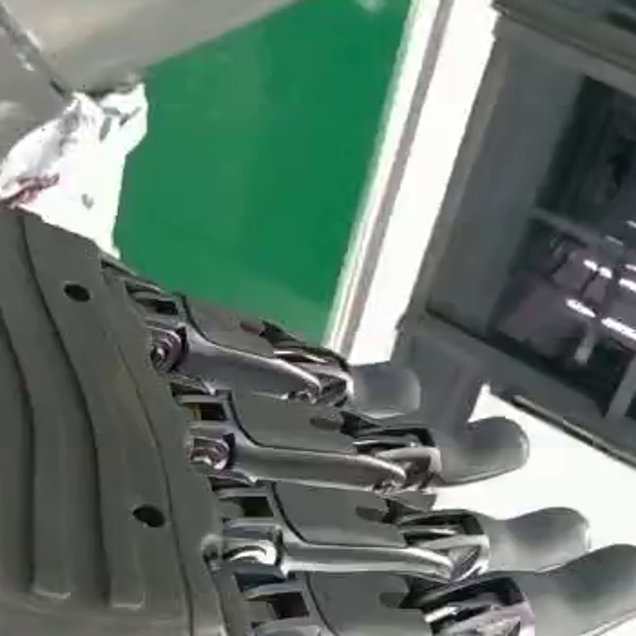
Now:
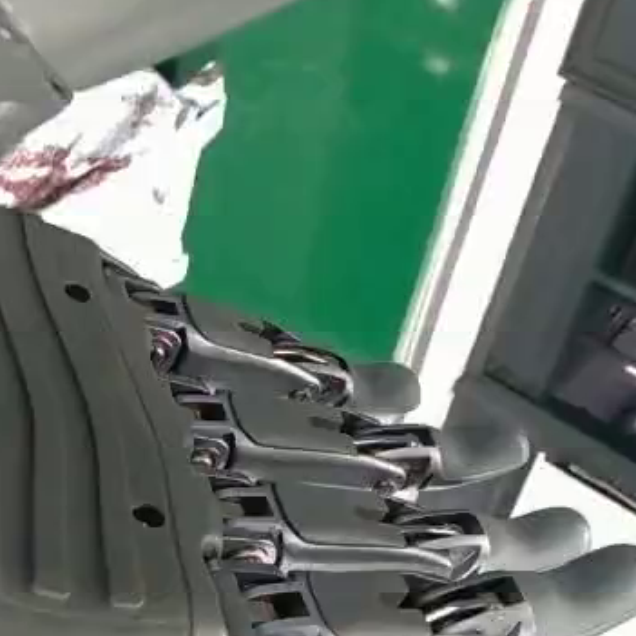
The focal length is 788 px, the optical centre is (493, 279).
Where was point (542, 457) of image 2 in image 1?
[489, 393]
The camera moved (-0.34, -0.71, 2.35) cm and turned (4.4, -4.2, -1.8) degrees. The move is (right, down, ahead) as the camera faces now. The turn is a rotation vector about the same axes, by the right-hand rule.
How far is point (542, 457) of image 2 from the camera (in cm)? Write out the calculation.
In image 1: (489, 393)
Lens distortion: small
With the camera's turn undone = (489, 393) rotated by (-4.4, 4.2, 1.8) degrees = (543, 457)
Shift in x = 543 - 542 = 1 px, too small to triangulate
Estimated depth: about 329.6 cm
